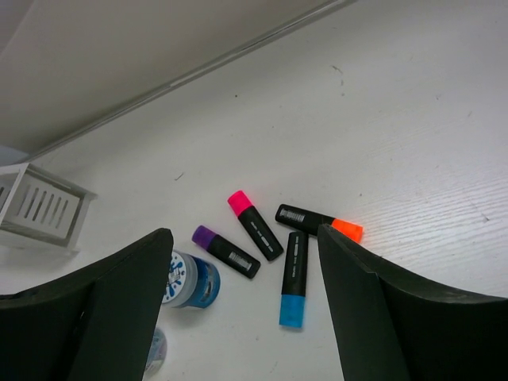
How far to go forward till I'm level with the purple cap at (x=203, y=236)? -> 6 inches
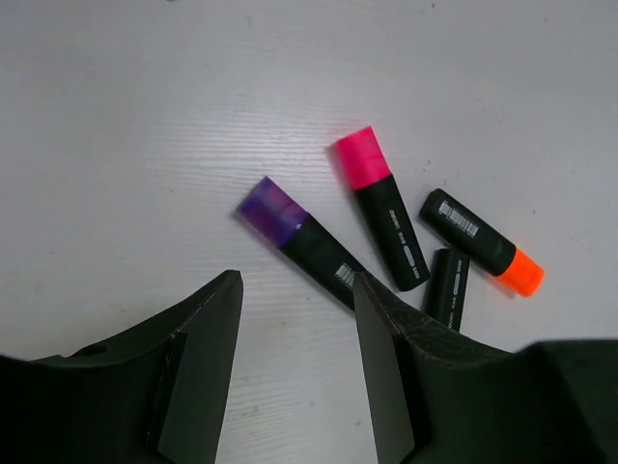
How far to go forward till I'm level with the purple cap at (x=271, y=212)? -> 2 inches
